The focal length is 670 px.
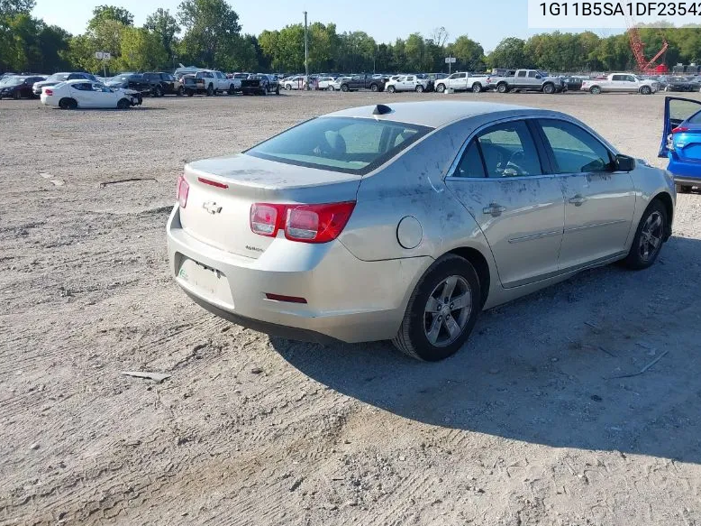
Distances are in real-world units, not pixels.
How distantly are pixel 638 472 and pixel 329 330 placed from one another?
5.78 ft

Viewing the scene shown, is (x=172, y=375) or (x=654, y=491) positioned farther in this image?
(x=172, y=375)

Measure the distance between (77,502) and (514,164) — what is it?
356 cm

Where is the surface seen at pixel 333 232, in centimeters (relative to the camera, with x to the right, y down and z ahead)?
(-9, -17, 373)

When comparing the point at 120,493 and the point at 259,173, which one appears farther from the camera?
the point at 259,173

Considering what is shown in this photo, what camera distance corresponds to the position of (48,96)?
3085 centimetres

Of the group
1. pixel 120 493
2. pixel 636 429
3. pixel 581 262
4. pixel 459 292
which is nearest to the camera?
pixel 120 493

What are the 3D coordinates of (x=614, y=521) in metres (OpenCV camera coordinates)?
(1.16, 1.13, 2.91)

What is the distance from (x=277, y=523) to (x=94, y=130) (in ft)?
64.4

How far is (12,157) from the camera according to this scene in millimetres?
13673

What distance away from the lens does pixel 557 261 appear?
5.20m

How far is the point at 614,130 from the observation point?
66.8 feet

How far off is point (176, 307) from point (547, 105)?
33.2m

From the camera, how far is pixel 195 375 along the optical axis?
416 cm

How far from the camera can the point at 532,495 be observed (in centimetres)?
308

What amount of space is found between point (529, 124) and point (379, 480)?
312 centimetres

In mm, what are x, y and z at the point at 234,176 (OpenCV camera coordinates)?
(-707, -528, 4102)

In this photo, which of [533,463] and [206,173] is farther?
[206,173]

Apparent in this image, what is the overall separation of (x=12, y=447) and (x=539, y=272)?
365cm

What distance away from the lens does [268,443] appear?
3481mm

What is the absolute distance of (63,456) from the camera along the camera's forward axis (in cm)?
331

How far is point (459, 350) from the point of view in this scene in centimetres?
460

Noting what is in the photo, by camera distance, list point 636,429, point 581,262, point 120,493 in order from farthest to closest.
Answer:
point 581,262 → point 636,429 → point 120,493
